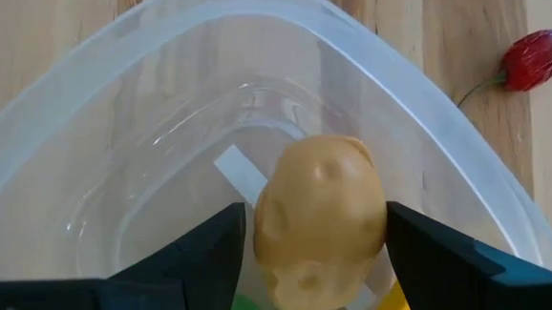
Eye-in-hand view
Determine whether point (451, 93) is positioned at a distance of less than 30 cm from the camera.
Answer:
Yes.
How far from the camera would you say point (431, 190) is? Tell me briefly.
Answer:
The depth is 12.3 cm.
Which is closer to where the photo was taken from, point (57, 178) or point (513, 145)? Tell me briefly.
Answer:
I'd say point (513, 145).
